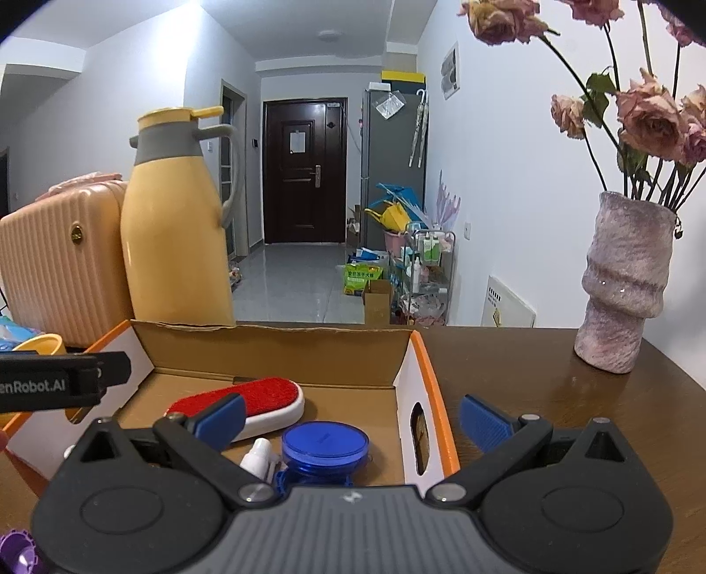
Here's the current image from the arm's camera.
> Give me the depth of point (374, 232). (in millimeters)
~2846 millimeters
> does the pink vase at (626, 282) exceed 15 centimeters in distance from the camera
yes
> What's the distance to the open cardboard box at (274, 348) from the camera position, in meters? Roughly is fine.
~0.33 meters
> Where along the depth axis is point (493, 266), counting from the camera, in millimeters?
~1317 millimeters
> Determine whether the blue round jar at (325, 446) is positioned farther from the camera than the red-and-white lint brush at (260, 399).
no
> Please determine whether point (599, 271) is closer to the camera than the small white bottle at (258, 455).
no
